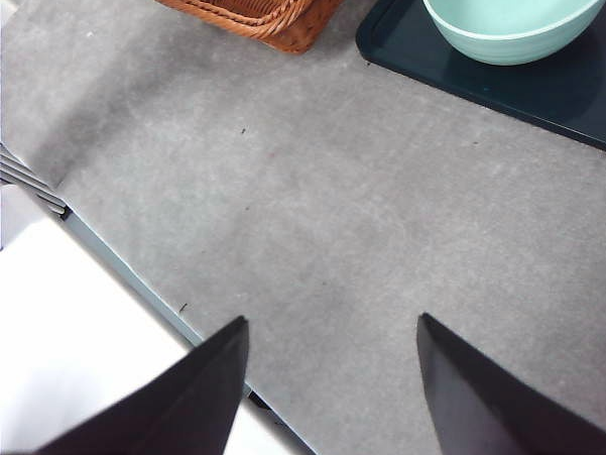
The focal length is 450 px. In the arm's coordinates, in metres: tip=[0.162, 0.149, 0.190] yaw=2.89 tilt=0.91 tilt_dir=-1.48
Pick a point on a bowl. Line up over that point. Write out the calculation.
Bowl: at (514, 14)
Going straight down, the gripper lands at: (447, 395)
Error right in the image ≈ 0.081 m
Error up in the image ≈ 0.260 m
Image right, in the arm's axes = (cos(yaw), sin(yaw)) = (cos(2.89), sin(2.89)) = (-0.969, 0.249)
Image up, in the arm's axes = (-sin(yaw), cos(yaw)) = (-0.249, -0.969)
Move = error right × image right + error up × image up = 0.081 × (-0.969, 0.249) + 0.260 × (-0.249, -0.969) = (-0.143, -0.232) m
Goal = tip + move = (0.162, 0.149) + (-0.143, -0.232) = (0.019, -0.083) m
Distance to move = √((-0.143)² + (-0.232)²) = 0.273 m
Lined up before moving (within 0.02 m)? 0.273 ≥ 0.02, so no
